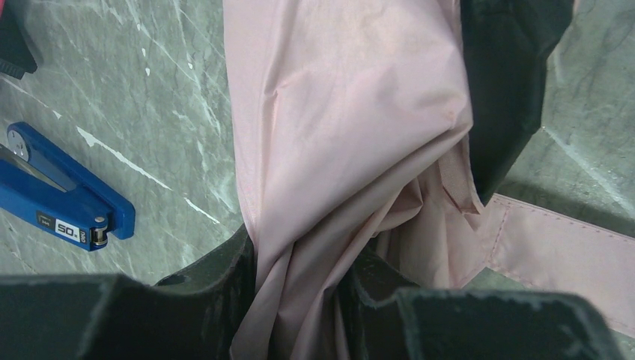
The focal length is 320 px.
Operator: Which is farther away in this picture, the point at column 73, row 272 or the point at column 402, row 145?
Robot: The point at column 73, row 272
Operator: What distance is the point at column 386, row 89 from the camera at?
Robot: Roughly 6.9 centimetres
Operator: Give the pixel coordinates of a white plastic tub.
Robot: Not in frame
